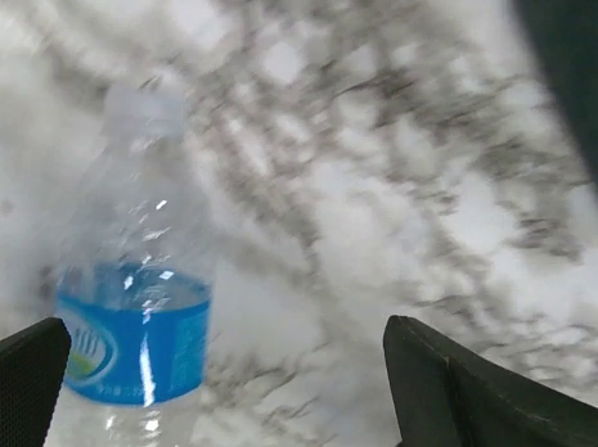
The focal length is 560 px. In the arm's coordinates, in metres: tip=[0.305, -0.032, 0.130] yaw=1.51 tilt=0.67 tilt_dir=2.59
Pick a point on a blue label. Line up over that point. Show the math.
Blue label: at (139, 348)
Spot straight below the gripper: (140, 225)
Gap right in the picture ≈ -0.013 m
Gap up in the picture ≈ -0.032 m
Picture right, in the arm's axes = (cos(yaw), sin(yaw)) = (cos(1.51), sin(1.51)) = (0.061, 0.998)
Picture up, in the arm's axes = (-sin(yaw), cos(yaw)) = (-0.998, 0.061)
Move = gap right × picture right + gap up × picture up = -0.013 × (0.061, 0.998) + (-0.032) × (-0.998, 0.061) = (0.031, -0.015) m
Target = tip + move = (0.305, -0.032) + (0.031, -0.015) = (0.336, -0.047) m
Length of the move = √(0.031² + (-0.015)²) = 0.034 m
Lined up before the move (within 0.02 m)? 0.034 ≥ 0.02, so no
